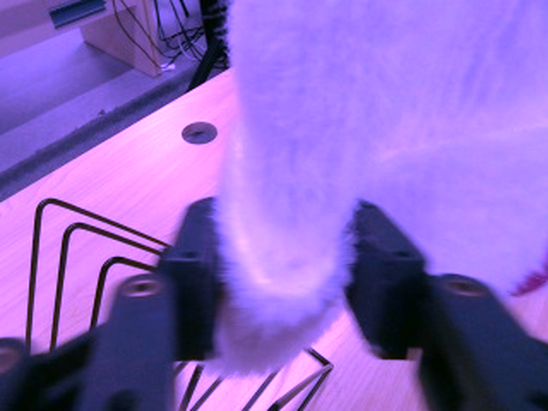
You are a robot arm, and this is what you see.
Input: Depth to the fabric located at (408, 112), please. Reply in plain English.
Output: The camera's distance to the fabric located at (408, 112) comes out to 9.3 cm.
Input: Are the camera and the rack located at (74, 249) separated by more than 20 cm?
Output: yes
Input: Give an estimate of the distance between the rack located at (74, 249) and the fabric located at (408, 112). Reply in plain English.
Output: distance from the rack located at (74, 249) to the fabric located at (408, 112) is roughly 37.3 cm
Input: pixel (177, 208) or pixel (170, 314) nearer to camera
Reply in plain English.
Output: Out of pixel (177, 208) and pixel (170, 314), closest to the camera is pixel (170, 314).
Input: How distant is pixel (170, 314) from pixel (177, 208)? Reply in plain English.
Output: Pixel (177, 208) and pixel (170, 314) are 36.5 cm apart.
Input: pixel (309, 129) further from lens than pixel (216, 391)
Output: no
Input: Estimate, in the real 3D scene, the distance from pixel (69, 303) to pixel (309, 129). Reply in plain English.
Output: Pixel (69, 303) and pixel (309, 129) sit about 33.8 cm from each other.
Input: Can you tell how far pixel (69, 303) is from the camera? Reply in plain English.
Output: Measured from the camera, pixel (69, 303) is 33.2 cm away.
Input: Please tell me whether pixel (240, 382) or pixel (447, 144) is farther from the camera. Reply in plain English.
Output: In this photo, of pixel (240, 382) and pixel (447, 144), the more distant one is pixel (240, 382).
